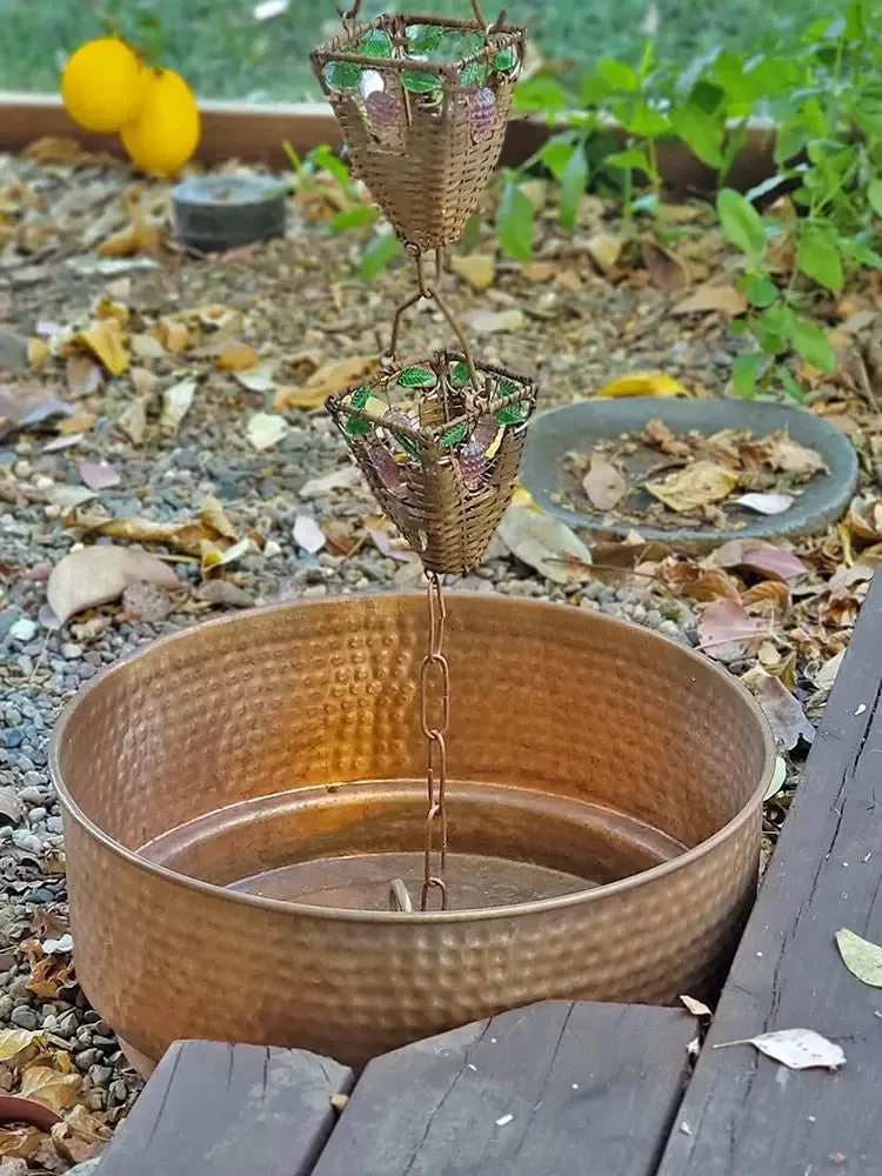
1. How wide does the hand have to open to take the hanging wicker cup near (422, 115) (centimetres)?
11.0 cm.
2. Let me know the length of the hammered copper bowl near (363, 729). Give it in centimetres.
38.7 cm.
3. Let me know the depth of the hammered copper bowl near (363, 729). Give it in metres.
1.560 m.
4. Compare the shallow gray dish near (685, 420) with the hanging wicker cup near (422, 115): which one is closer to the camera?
The hanging wicker cup.
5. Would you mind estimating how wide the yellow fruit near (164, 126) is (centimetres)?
6.6 cm.
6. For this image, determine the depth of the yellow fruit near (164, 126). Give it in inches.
104.8 in.
